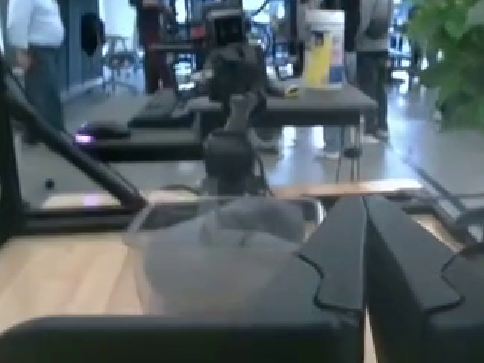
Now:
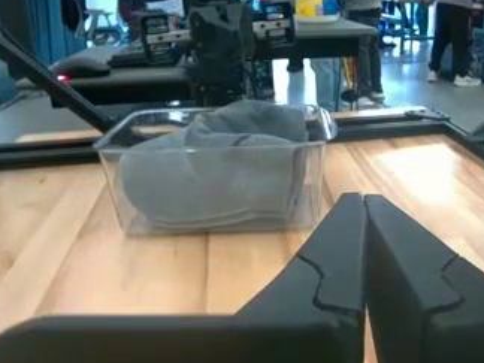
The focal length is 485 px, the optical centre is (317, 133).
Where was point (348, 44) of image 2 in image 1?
[350, 116]
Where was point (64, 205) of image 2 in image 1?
[92, 277]
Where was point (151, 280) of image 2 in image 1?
hidden
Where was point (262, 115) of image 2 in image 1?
[266, 214]
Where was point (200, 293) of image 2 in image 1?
out of view
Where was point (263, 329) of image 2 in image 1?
on the gripper
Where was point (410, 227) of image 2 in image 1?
on the gripper
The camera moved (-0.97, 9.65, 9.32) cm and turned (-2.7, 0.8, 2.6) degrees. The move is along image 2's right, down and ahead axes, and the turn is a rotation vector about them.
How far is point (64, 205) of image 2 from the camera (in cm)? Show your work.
Match in image 1: (92, 277)
Lens distortion: small
Without the rotation = (92, 277) rotated by (2.7, -0.8, -2.6) degrees = (93, 263)
Disparity in y = 263 - 205 = 58 px
Pixels from centre = 263 - 133 = 130 px
Depth = (focal length * move down - pixels from centre * move ahead) / disparity = (485 * 9.65 - 130 * 9.32) / 58 = (4680.25 - 1211.6) / 58 = 3468.65 / 58 = 59.8 cm
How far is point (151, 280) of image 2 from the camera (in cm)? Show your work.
Match in image 1: hidden, so can't triangulate
Depth ≈ 43.4 cm
